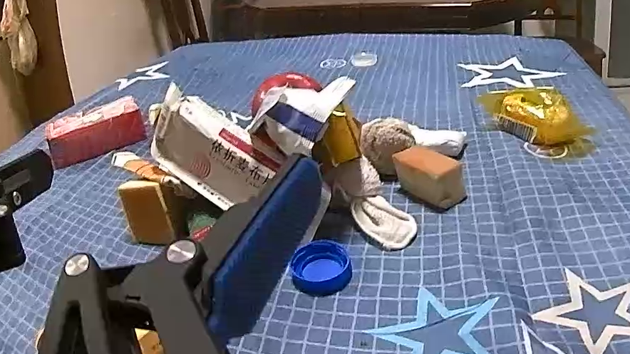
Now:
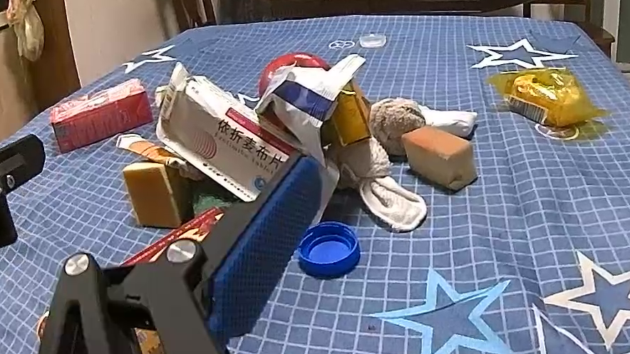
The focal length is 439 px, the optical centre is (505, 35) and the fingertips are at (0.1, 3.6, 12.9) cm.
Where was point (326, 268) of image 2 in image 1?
[319, 285]
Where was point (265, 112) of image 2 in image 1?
[258, 132]
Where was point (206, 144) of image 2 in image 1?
[200, 164]
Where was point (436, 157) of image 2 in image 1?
[426, 177]
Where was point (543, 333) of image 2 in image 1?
[531, 348]
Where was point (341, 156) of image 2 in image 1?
[333, 176]
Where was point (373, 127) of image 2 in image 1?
[363, 147]
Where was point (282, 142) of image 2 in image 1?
[275, 162]
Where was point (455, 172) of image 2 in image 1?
[445, 191]
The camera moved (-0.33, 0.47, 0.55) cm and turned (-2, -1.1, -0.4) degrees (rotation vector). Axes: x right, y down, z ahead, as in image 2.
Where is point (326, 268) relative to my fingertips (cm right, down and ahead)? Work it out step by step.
Same point in image 1: (319, 285)
Lens distortion: too large to triangulate
Depth ≈ 21.5 cm
Right of the camera ≈ -10.5 cm
Down from the camera ≈ 13.7 cm
Offset = (right, down, depth) − fingertips = (-10.5, 13.7, 21.5) − (0.1, 3.6, 12.9) = (-10.6, 10.1, 8.6) cm
Between the fingers? no
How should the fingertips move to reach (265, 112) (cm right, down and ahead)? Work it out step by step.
Same point in image 1: (258, 132)
Lens distortion: too large to triangulate
Depth ≈ 26.4 cm
Right of the camera ≈ -16.4 cm
Down from the camera ≈ 5.3 cm
Offset = (right, down, depth) − fingertips = (-16.4, 5.3, 26.4) − (0.1, 3.6, 12.9) = (-16.5, 1.7, 13.5) cm
Between the fingers? no
